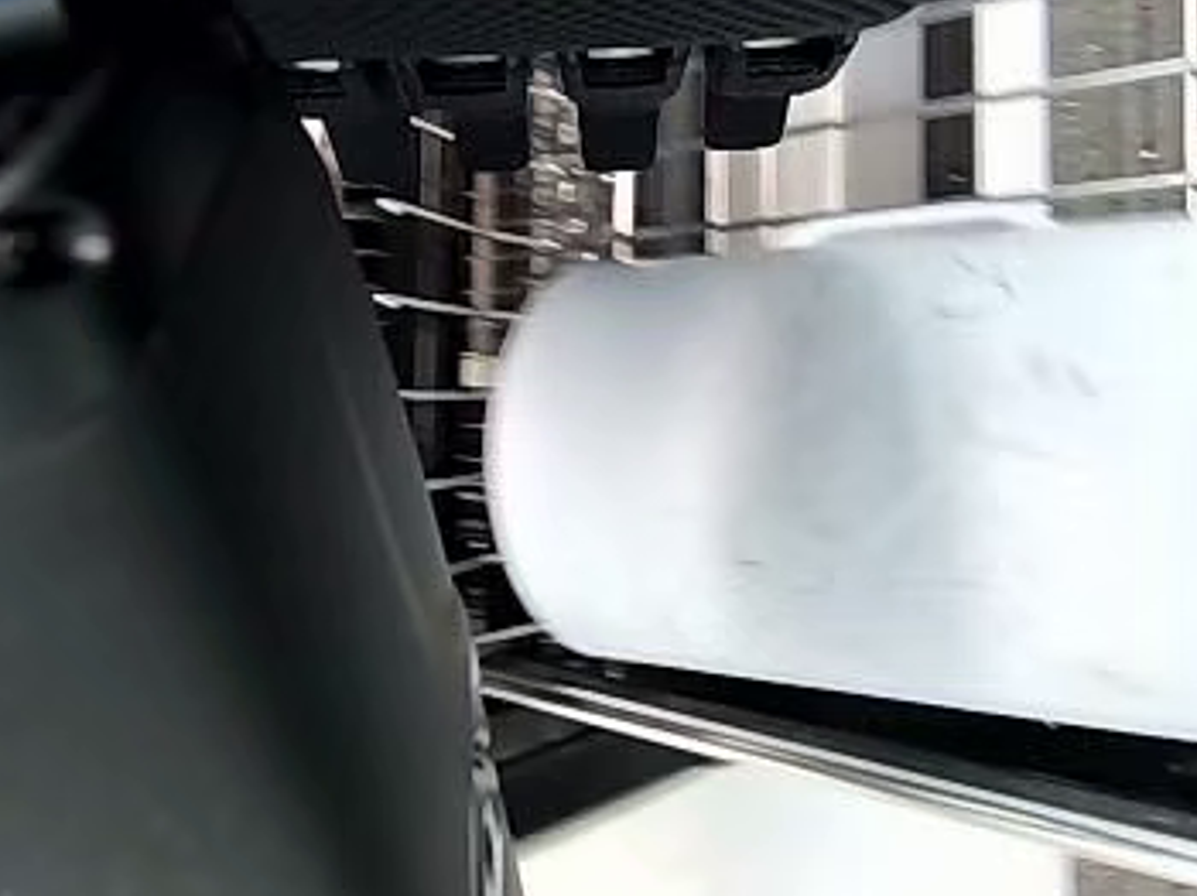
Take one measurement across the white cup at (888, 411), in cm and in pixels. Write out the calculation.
Actual span: about 6.9 cm
Endpoints: (885, 226), (894, 695)
Span in the image = sqrt((894 - 885)^2 + (695 - 226)^2) = 469 px
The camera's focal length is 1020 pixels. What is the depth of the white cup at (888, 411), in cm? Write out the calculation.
Depth = focal length * actual span / span in the image = 1020 * 6.9 / 469 = 15.0 cm
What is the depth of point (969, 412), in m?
0.142
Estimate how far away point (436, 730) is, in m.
0.070
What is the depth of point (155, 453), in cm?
4.9
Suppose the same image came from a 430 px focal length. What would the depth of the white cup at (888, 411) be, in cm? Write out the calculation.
Depth = focal length * actual span / span in the image = 430 * 6.9 / 469 = 6.3 cm
